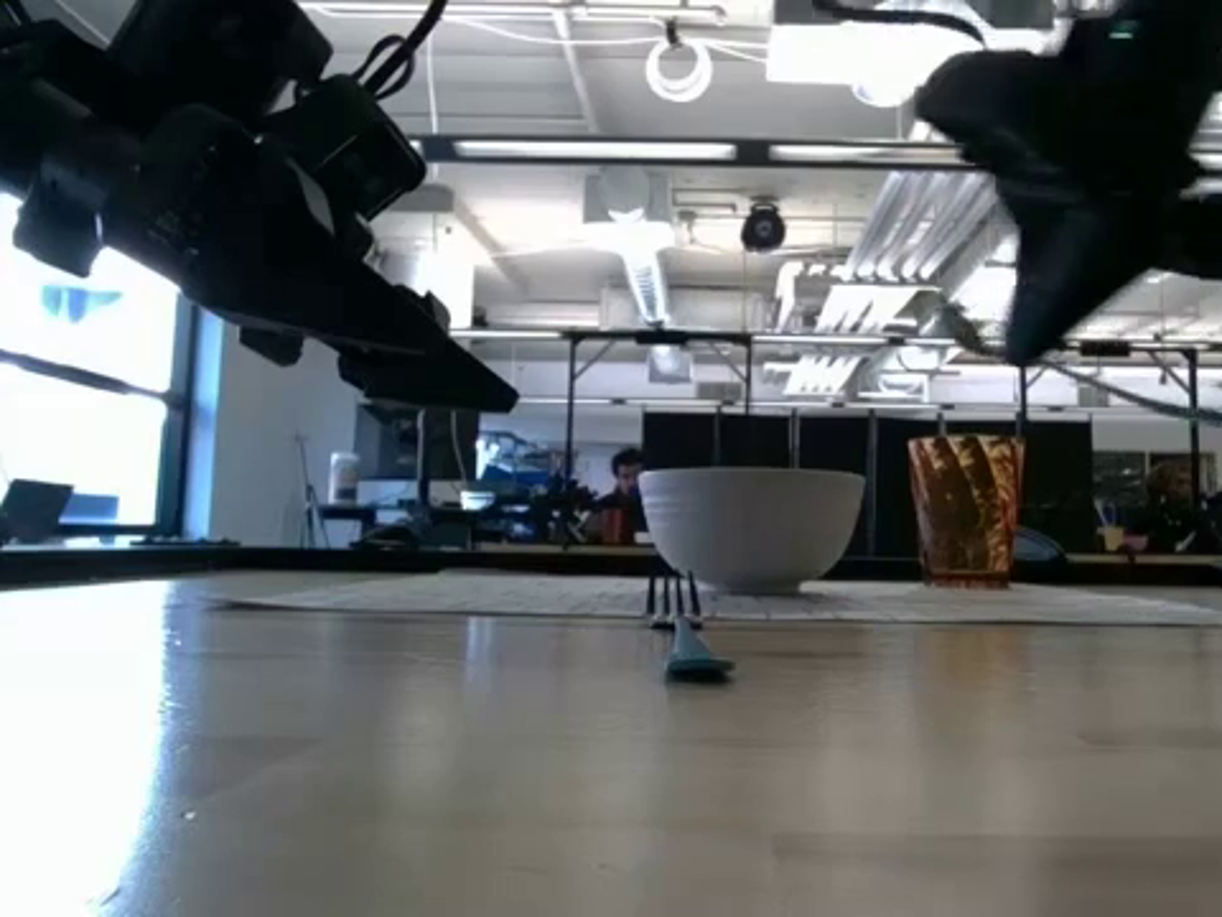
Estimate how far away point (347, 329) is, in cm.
29.3
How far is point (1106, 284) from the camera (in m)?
0.355
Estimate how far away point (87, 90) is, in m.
0.359
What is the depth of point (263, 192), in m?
0.280
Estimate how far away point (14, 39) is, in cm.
33.9
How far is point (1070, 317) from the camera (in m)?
0.363
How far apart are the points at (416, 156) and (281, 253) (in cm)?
10.0
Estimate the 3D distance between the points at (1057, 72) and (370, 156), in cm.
27.7
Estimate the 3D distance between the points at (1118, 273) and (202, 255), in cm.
35.0
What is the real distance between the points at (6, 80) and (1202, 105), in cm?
48.4
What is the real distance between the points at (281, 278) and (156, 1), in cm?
16.7
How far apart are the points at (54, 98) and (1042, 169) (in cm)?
42.8
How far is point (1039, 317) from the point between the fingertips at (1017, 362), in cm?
2.5
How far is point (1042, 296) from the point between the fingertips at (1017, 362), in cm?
3.3
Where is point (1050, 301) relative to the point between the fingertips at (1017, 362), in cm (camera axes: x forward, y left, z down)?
-2.2, -0.6, -2.4
